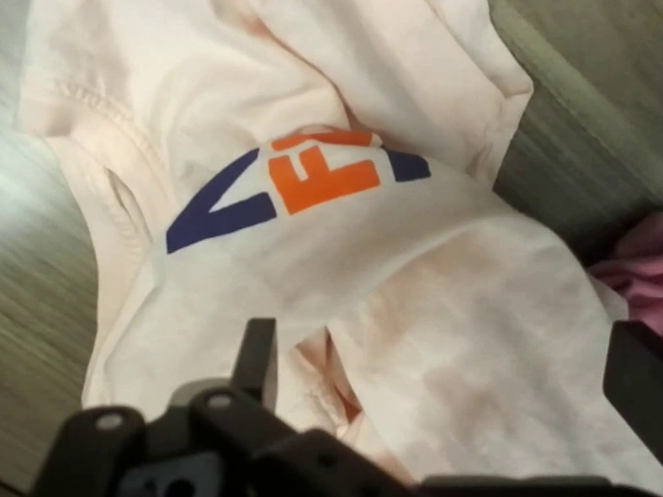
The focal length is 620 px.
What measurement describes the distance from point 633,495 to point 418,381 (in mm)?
111

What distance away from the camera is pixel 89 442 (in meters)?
0.101

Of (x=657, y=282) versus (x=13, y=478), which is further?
(x=13, y=478)

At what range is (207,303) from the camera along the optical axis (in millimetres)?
198

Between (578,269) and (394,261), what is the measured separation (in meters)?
0.056

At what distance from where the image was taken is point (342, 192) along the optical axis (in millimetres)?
190

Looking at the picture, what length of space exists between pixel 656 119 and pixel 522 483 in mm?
190

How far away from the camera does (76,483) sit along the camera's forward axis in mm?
91

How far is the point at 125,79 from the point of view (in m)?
0.226

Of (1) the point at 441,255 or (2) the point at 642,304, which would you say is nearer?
(1) the point at 441,255

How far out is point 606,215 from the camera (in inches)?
9.91

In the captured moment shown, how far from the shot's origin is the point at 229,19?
0.209 metres

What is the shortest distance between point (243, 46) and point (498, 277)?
0.115 m

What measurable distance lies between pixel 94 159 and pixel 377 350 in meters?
0.131

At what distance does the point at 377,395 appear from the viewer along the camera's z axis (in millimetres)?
206

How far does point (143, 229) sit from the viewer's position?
9.85 inches

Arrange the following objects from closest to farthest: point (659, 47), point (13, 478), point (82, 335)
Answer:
1. point (659, 47)
2. point (82, 335)
3. point (13, 478)

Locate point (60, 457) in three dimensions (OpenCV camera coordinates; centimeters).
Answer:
(-4.3, 3.3, 9.8)

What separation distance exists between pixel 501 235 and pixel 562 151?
8.1cm

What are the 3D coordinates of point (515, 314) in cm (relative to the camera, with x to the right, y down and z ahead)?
(5.7, 2.0, 19.1)

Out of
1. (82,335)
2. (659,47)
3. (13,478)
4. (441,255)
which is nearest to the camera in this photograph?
(441,255)

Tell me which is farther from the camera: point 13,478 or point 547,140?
point 13,478

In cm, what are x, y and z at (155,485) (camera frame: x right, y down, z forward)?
(-3.2, 4.3, 11.0)
